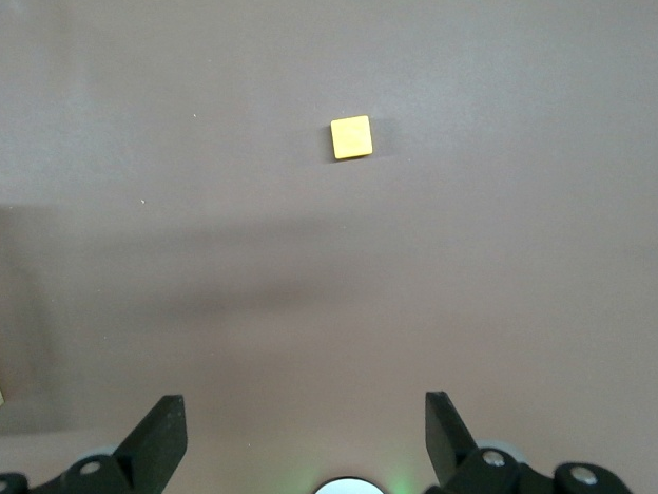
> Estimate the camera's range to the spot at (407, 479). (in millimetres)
Approximately 701 millimetres.
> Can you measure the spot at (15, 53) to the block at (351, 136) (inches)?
About 19.4 inches apart.
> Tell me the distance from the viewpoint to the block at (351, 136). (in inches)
The block at (351, 136) sits about 21.6 inches away.
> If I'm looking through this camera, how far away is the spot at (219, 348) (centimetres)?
Its depth is about 66.4 centimetres.
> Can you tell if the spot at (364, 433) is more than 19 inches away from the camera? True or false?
True.
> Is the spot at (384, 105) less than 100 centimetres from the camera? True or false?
True.
